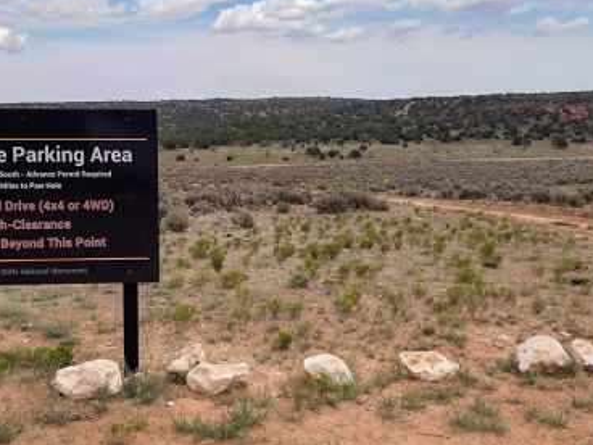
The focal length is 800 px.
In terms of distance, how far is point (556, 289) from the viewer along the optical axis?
36.5ft

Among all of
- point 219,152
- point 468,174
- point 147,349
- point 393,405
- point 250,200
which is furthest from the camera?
point 219,152

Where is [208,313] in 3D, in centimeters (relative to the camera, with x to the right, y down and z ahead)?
(-104, 108, 940)

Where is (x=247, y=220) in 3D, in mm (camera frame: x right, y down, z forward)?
(-1185, -58, 19110)

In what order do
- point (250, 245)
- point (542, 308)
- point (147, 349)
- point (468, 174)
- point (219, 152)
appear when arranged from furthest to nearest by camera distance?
point (219, 152), point (468, 174), point (250, 245), point (542, 308), point (147, 349)

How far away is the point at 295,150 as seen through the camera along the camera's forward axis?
61.4 metres

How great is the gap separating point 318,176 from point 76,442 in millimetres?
34565

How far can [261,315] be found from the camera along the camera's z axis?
923 centimetres

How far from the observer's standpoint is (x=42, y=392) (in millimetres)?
6418

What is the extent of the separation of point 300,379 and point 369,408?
797 mm

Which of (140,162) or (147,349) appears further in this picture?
(147,349)

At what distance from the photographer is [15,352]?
285 inches

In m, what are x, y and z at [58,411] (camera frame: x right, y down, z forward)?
(-1.80, 1.44, 5.93)

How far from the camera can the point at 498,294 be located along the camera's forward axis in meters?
10.5

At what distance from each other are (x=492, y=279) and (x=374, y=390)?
5537mm

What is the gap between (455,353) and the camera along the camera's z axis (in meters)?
7.94

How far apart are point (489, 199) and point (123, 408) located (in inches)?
955

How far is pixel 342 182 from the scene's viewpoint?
3602 centimetres

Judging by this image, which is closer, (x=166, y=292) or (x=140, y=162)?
(x=140, y=162)

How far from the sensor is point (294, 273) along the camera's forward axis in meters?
12.0

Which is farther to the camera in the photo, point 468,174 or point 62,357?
point 468,174

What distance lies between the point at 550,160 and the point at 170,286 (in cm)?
4342

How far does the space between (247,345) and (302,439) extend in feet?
8.06
